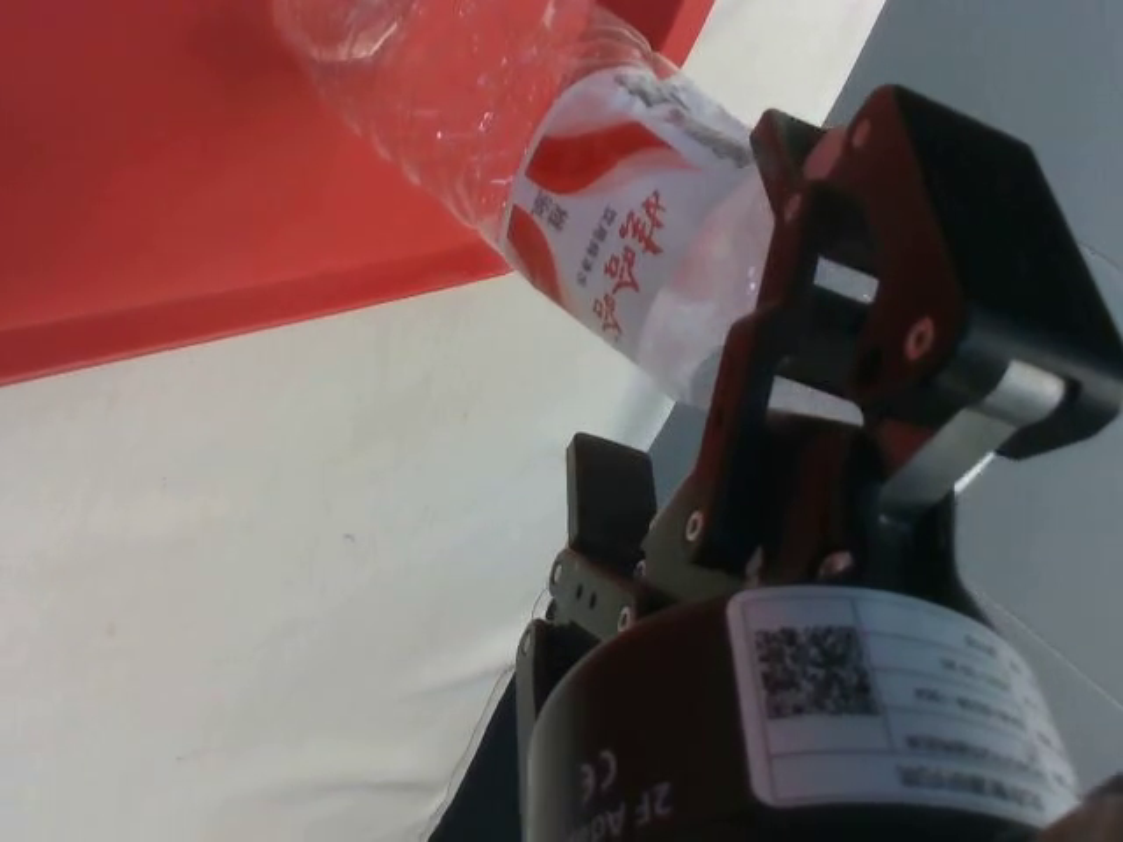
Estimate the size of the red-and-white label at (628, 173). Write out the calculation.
True size ≈ 6.0 cm
Edge pixels: (549, 296), (688, 83)
Size in pixels = √((688 - 549)² + (296 - 83)²) = 254 px
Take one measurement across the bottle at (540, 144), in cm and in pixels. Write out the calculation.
True size ≈ 6.4 cm
Edge pixels: (471, 225), (637, 32)
Size in pixels = √((637 - 471)² + (225 - 32)²) = 255 px
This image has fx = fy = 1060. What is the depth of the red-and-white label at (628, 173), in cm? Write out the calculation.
Distance from the camera = focal length · true size / size in pixels = 1060 · 6.0 / 254 = 25.0 cm
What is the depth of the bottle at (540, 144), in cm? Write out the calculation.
Distance from the camera = focal length · true size / size in pixels = 1060 · 6.4 / 255 = 26.6 cm
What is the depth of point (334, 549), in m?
0.554
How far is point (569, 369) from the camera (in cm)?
60.9
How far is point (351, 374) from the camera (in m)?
0.461
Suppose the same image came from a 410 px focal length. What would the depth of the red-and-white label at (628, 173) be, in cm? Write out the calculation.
Distance from the camera = focal length · true size / size in pixels = 410 · 6.0 / 254 = 9.7 cm
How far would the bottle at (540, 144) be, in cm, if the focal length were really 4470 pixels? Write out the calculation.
Distance from the camera = focal length · true size / size in pixels = 4470 · 6.4 / 255 = 112.2 cm
